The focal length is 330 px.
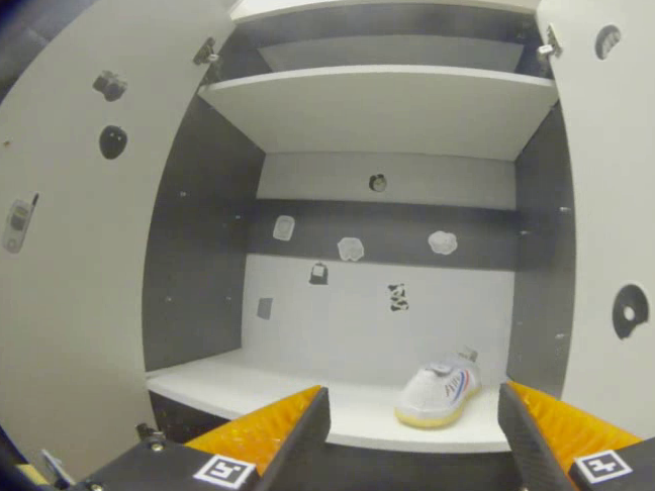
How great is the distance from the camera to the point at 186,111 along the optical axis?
15.30 inches

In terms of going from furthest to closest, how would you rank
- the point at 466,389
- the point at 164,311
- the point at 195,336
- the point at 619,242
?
the point at 195,336
the point at 164,311
the point at 466,389
the point at 619,242

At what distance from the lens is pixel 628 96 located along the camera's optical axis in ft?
0.42

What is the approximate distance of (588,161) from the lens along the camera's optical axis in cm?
19.9

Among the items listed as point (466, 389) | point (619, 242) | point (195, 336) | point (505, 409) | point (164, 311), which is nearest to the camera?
point (505, 409)

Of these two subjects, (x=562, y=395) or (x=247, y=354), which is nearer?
(x=562, y=395)

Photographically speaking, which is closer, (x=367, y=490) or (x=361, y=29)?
(x=367, y=490)

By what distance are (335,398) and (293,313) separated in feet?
0.72

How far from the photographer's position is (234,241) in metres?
0.56

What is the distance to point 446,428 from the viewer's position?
266mm

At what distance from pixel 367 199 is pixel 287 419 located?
492 mm

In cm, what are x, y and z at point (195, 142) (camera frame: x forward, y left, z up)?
(43.0, 20.4, 16.8)

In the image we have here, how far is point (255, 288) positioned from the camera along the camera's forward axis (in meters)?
0.59

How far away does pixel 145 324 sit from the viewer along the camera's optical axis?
0.35m

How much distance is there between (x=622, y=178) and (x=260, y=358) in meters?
0.61

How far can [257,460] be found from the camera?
0.274 feet

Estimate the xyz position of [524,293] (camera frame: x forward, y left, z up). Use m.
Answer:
(0.407, -0.287, -0.082)

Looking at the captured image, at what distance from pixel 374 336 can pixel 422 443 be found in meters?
0.28

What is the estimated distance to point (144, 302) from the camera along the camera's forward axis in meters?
0.35

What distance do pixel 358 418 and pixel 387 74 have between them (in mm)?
456

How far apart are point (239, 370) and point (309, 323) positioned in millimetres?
160

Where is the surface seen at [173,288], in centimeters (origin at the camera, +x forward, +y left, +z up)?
(41.5, 22.1, -6.4)

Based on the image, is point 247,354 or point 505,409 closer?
point 505,409
